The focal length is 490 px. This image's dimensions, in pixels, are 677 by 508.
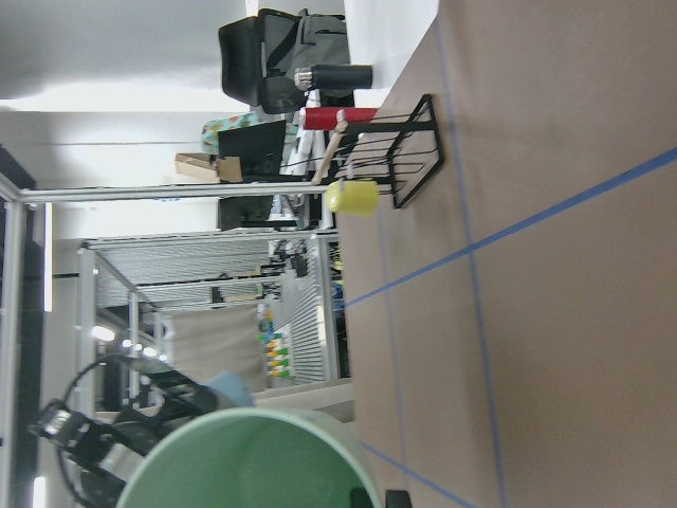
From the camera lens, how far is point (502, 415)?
27.52 inches

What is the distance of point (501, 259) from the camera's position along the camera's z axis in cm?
67.8

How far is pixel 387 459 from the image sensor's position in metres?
1.205

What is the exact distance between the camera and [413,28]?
45.75 inches

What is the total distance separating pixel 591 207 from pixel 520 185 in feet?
0.406

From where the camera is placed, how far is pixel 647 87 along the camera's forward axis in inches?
17.07

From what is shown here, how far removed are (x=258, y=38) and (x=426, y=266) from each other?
1936mm

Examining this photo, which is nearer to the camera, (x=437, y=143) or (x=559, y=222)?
(x=559, y=222)

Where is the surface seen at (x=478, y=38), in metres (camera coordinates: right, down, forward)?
(0.200, -0.305, 0.696)

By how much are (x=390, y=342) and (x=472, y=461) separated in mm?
393

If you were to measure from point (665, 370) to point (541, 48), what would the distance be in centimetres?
37.3

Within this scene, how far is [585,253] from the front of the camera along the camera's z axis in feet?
1.716

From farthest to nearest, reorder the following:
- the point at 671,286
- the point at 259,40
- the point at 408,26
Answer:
the point at 259,40 → the point at 408,26 → the point at 671,286

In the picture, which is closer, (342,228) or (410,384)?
(410,384)

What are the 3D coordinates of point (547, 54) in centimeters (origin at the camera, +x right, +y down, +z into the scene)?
(23.9, -22.7, 55.8)

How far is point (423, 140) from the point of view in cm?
89.9

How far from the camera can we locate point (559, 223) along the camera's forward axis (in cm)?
56.0

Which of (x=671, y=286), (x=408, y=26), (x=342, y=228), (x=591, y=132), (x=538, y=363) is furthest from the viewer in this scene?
(x=342, y=228)

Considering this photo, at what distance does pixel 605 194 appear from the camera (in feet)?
1.608

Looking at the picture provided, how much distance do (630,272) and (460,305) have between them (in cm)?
35.1

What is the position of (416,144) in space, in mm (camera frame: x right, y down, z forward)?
(148, -206, 932)

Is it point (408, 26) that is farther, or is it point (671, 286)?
point (408, 26)

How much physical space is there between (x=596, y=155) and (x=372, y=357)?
891mm
